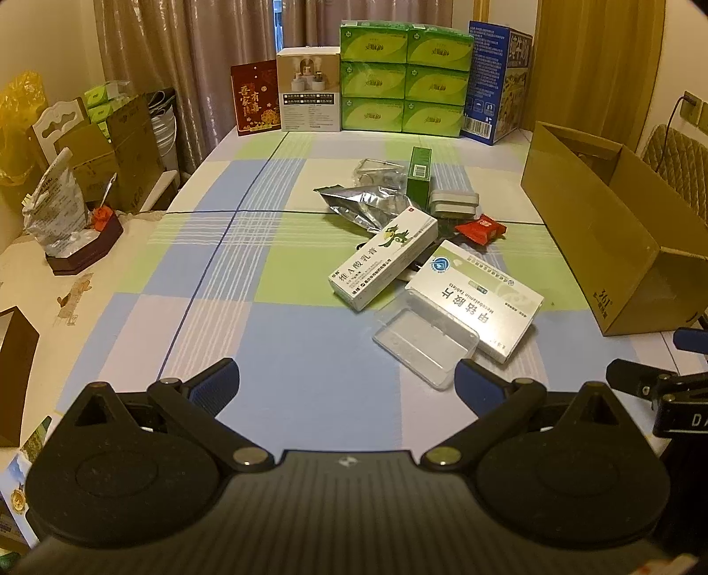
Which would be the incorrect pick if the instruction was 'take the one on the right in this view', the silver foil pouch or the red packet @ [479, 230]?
The silver foil pouch

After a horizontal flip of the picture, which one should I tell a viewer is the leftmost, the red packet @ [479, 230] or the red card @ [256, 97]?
The red packet

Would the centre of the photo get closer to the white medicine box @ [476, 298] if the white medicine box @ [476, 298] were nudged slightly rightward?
No

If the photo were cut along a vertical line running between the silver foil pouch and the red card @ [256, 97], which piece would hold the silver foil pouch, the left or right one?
Right

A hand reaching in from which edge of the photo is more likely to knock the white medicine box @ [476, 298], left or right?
Right

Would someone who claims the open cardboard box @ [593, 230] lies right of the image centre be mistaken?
No

